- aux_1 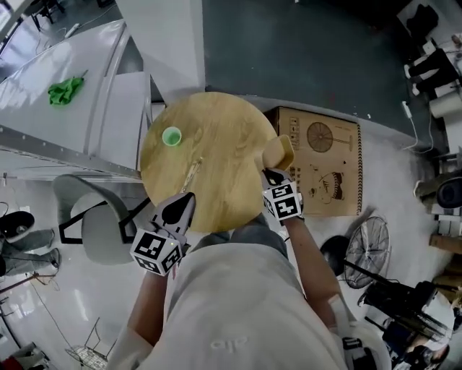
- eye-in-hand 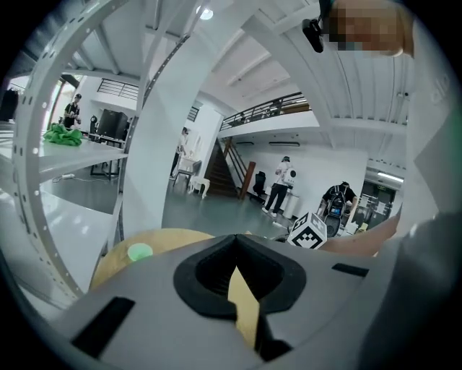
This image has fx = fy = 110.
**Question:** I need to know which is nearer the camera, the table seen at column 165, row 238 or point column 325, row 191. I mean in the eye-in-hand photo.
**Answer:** the table seen at column 165, row 238

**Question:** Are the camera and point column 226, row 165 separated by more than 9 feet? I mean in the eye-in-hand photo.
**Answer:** yes

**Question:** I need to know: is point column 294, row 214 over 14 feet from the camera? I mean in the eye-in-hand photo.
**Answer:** no

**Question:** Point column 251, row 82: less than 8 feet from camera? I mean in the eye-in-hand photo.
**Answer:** no

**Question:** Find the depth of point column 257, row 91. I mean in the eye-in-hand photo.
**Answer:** 16.6 feet

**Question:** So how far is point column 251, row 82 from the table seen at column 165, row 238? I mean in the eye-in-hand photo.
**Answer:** 23.6 feet

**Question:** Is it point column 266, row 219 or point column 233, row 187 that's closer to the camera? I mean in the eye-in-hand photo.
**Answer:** point column 266, row 219

